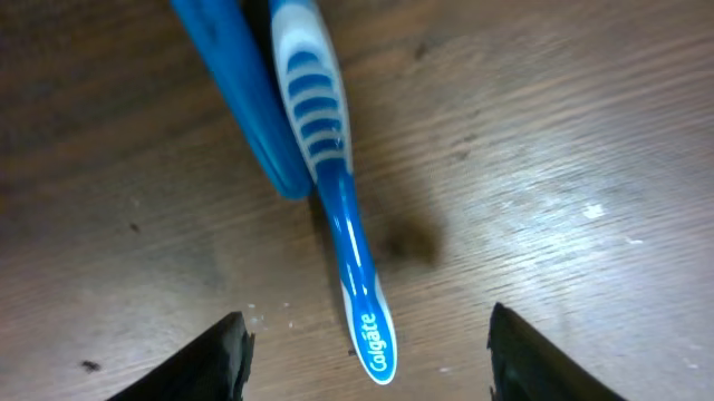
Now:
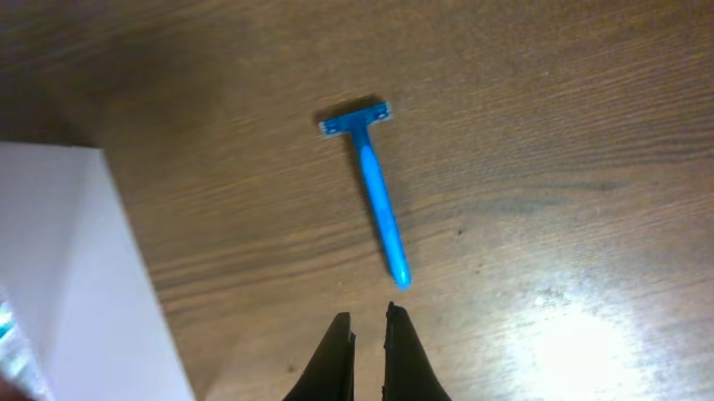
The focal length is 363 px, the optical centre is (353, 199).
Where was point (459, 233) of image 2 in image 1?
[416, 55]
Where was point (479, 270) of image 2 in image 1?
[466, 148]
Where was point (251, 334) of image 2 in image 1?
out of view
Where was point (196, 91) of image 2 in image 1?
out of view
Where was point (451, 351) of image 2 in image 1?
[403, 315]
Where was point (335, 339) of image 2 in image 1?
on the gripper
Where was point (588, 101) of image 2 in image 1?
out of view
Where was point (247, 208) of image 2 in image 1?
out of view
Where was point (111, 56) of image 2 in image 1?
out of view
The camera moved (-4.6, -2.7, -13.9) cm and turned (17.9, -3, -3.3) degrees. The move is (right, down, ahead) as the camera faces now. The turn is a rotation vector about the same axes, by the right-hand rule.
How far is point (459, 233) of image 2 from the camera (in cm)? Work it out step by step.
Same point in image 1: (416, 55)
Lens distortion: small
With the camera's turn undone = (416, 55) rotated by (-17.9, 3, 3.3) degrees = (436, 179)
Parallax in y = 179 - 233 = -54 px
Pixels from centre = 179 - 199 = -20 px
Depth = (focal length · move down - pixels from centre · move ahead) / parallax = (363 · (-2.7) - (-20) · (-13.9)) / (-54) = (-980.1 - 278) / (-54) = -1258.1 / (-54) = 23.3 cm
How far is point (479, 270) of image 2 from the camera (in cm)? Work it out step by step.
Same point in image 1: (466, 148)
Lens distortion: small
With the camera's turn undone = (466, 148) rotated by (-17.9, 3, 3.3) degrees = (488, 270)
Parallax in x = 488 - 479 = 9 px, too small to triangulate
Depth ≈ 23.3 cm
